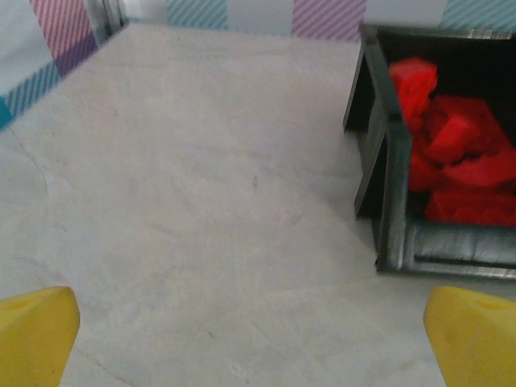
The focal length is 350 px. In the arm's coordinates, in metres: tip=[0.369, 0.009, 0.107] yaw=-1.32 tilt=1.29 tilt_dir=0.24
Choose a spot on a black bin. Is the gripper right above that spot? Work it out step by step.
Black bin: pixel (487, 64)
Spot straight below the gripper: below the image
Gap right in the image ≈ 0.181 m
Gap up in the image ≈ 0.201 m
Image right, in the arm's axes = (cos(yaw), sin(yaw)) = (cos(-1.32), sin(-1.32)) = (0.248, -0.969)
Image up, in the arm's axes = (-sin(yaw), cos(yaw)) = (0.969, 0.248)
Move = gap right · image right + gap up · image up = 0.181 · (0.248, -0.969) + 0.201 · (0.969, 0.248) = (0.240, -0.126) m
Target = tip + move = (0.369, 0.009) + (0.240, -0.126) = (0.609, -0.117) m
Length of the move = √(0.240² + (-0.126)²) = 0.271 m
Lined up (within 0.02 m)? 0.271 ≥ 0.02, so no
